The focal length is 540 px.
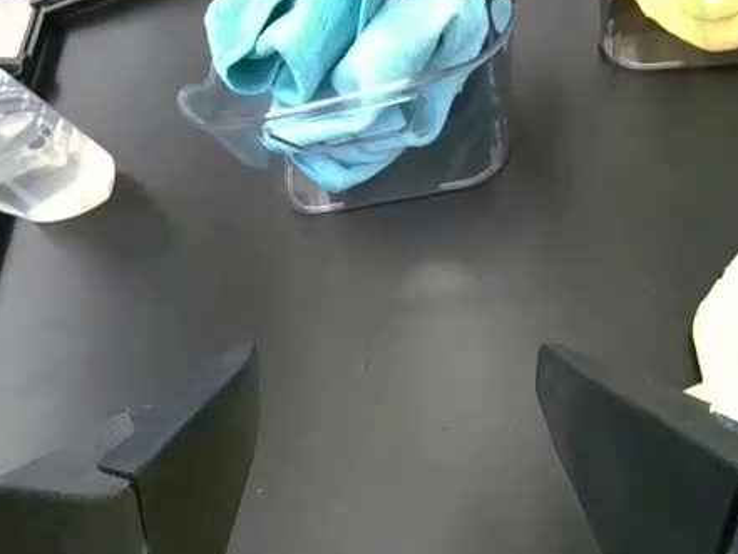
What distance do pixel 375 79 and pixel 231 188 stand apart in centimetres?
16.8

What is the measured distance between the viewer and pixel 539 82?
344 millimetres

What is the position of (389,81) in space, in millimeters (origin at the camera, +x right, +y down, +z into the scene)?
(9, -92, 255)

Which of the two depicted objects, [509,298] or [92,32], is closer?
[509,298]

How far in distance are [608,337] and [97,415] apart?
308 mm

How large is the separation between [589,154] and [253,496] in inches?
10.57

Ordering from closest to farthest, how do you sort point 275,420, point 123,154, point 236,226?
point 275,420
point 236,226
point 123,154

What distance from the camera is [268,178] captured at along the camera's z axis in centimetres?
37.9

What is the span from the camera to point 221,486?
0.272 feet

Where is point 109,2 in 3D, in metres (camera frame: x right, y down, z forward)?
(-0.257, -0.271, 0.527)

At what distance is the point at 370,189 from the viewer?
34.4 centimetres

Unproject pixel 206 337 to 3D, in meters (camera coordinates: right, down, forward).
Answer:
(-0.104, 0.038, 0.342)

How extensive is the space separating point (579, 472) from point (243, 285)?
0.284 meters

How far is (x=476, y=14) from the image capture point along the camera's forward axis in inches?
10.09

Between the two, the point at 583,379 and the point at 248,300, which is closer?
the point at 583,379

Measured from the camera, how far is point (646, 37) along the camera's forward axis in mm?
329

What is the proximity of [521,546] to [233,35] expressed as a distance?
0.903ft

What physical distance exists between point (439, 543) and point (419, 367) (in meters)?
0.086

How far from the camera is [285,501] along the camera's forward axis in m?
0.285

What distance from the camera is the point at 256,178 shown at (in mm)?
383

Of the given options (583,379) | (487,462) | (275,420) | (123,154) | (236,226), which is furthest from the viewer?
(123,154)

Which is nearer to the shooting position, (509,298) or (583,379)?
(583,379)

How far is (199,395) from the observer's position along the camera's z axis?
8.1 cm
